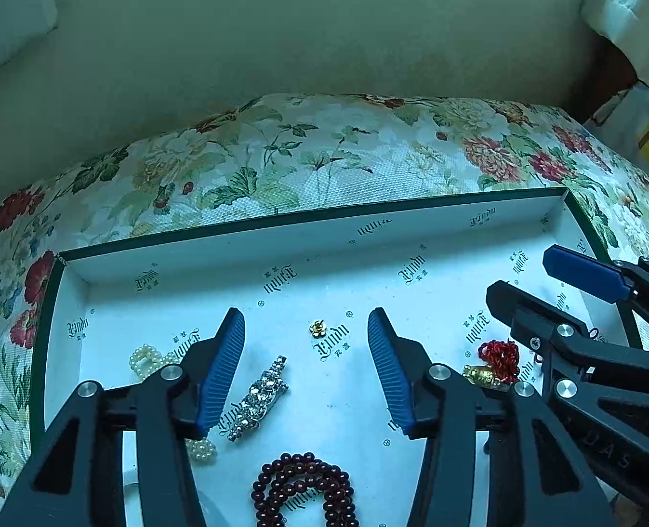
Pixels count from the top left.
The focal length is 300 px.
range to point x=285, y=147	0.215 meters.
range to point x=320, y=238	0.149 meters.
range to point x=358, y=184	0.196 meters.
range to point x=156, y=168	0.221 meters.
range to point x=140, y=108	0.258 meters.
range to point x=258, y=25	0.233 meters.
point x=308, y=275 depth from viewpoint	0.157 meters.
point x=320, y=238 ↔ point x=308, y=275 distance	0.021 meters.
